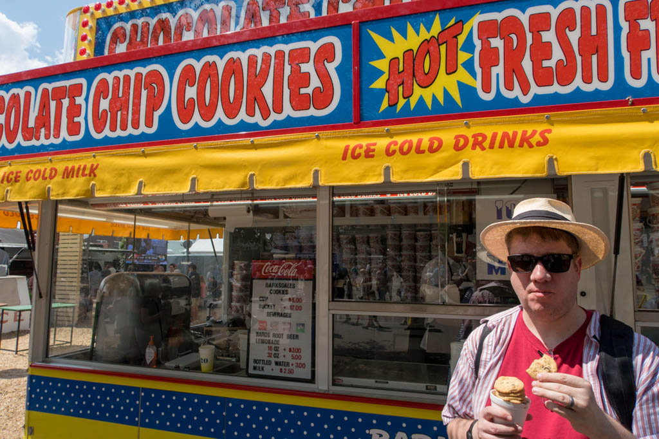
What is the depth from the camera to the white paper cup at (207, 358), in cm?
366.8
